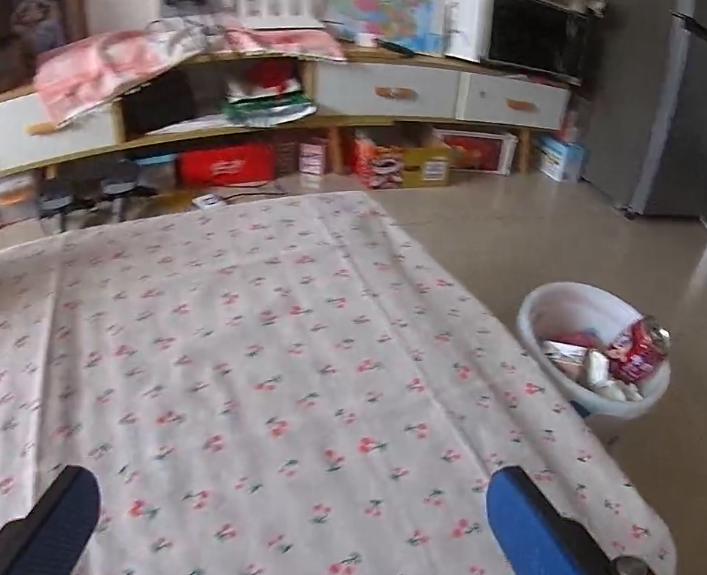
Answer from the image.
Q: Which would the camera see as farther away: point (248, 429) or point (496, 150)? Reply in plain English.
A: Point (496, 150) is more distant.
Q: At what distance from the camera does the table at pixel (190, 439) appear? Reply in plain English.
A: The table at pixel (190, 439) sits about 28.6 cm away.
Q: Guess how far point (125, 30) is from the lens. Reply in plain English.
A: 112.6 cm from the camera.
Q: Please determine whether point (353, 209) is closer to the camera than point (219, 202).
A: yes
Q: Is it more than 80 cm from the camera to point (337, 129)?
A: yes
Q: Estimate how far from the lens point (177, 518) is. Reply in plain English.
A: 23.9 cm, roughly.
